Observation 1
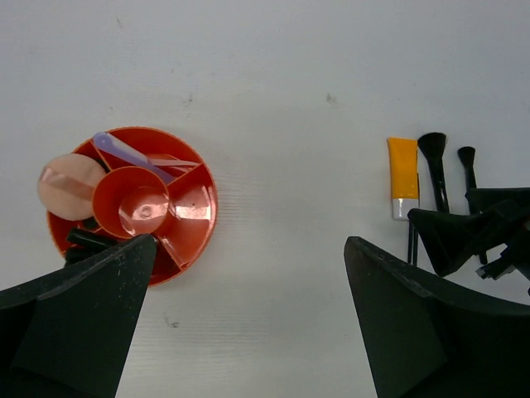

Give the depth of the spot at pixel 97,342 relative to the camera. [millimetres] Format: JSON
{"estimate_mm": 99}
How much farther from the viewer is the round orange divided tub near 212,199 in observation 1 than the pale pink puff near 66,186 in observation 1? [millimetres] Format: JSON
{"estimate_mm": 44}
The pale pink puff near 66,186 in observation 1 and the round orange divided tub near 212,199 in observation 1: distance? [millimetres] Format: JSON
{"estimate_mm": 126}
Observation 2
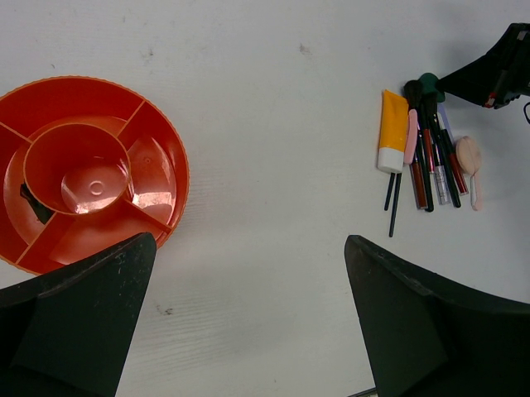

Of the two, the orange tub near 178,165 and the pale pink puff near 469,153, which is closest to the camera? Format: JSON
{"estimate": "orange tub"}
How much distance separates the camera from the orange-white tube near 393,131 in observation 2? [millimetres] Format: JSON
{"estimate_mm": 432}
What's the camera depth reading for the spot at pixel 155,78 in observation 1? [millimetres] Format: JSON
{"estimate_mm": 405}
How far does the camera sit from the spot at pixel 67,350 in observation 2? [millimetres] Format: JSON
{"estimate_mm": 84}
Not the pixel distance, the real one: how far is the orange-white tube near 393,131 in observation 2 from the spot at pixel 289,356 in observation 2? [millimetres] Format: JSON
{"estimate_mm": 313}
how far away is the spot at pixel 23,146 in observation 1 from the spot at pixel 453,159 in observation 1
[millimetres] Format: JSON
{"estimate_mm": 567}
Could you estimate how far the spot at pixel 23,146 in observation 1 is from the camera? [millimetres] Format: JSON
{"estimate_mm": 363}
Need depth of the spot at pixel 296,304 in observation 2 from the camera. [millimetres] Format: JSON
{"estimate_mm": 372}
